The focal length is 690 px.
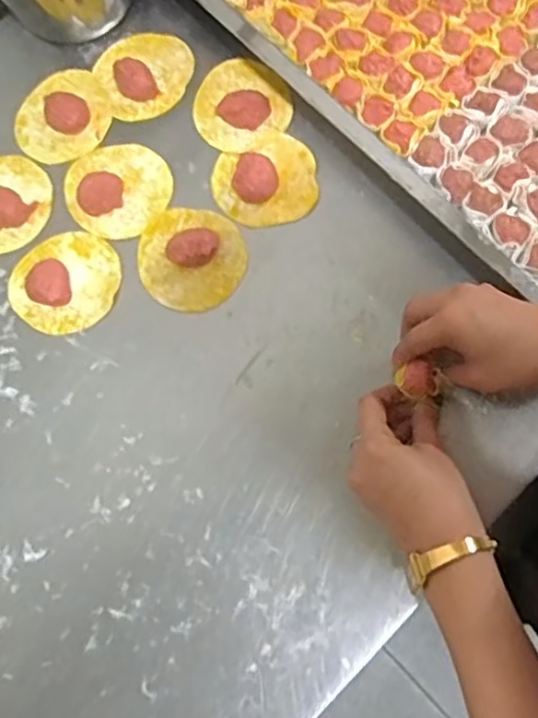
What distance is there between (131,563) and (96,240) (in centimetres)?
24.7

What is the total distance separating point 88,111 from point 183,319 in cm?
20.1

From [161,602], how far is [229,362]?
0.560 feet

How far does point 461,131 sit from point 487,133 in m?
0.021

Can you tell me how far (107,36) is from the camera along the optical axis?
618 mm

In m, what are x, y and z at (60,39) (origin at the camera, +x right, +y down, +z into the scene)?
(-0.176, -0.277, 0.618)

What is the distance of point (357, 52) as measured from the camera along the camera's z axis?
1.753 feet

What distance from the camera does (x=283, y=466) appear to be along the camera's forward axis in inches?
20.02

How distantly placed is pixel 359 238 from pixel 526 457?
0.686ft

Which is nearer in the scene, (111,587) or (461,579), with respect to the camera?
(461,579)

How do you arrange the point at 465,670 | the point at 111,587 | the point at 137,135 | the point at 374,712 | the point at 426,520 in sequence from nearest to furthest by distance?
the point at 465,670 → the point at 426,520 → the point at 111,587 → the point at 137,135 → the point at 374,712

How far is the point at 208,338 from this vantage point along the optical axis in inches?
21.27

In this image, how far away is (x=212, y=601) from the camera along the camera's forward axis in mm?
498

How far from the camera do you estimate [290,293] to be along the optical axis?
536 millimetres

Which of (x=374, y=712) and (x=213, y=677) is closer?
(x=213, y=677)

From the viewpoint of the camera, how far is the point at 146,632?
0.502 metres

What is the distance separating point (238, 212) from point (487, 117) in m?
0.209

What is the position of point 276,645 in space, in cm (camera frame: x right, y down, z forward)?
(0.9, 19.0, 48.3)

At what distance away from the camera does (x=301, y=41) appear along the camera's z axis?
0.545m

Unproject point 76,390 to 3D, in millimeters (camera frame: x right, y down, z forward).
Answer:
(-139, 21, 550)

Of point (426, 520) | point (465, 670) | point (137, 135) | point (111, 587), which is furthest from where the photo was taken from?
point (137, 135)

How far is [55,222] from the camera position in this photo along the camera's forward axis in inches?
23.21

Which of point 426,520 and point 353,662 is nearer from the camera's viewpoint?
point 426,520
